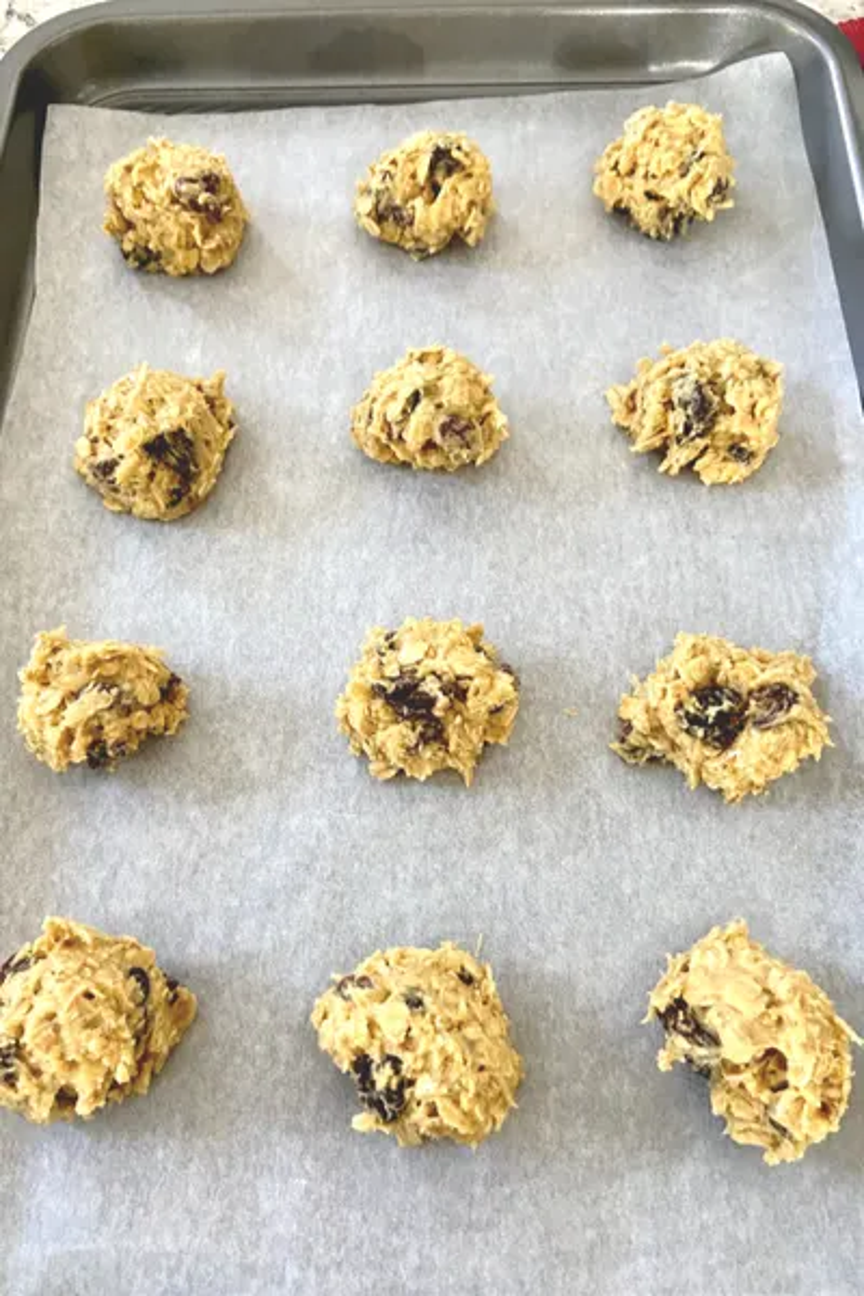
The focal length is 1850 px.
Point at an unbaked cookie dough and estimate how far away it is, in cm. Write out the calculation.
Position in the image: (757, 1042)
Endpoints: (692, 949), (824, 1137)
Span in the image = √((824 − 692)² + (1137 − 949)²) = 230 px
Actual span ≈ 4.7 cm
Depth = focal length × actual span / span in the image = 1850 × 4.7 / 230 = 37.8 cm
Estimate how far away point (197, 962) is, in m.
0.400
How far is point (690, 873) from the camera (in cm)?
41.3
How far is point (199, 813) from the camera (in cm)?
41.6
